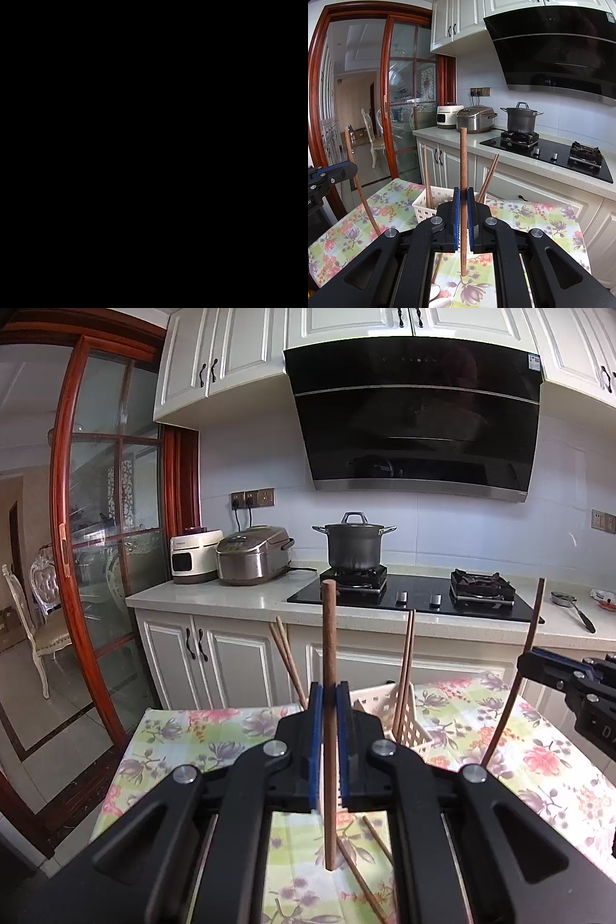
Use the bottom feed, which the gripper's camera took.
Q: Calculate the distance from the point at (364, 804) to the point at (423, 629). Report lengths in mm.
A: The distance is about 704mm.
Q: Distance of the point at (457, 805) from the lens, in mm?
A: Looks like 59mm.
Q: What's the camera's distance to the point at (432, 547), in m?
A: It's about 1.173m away.
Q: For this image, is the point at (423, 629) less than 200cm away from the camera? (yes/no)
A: yes
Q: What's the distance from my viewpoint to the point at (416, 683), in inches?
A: 31.1in, roughly.
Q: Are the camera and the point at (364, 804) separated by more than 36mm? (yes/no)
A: yes
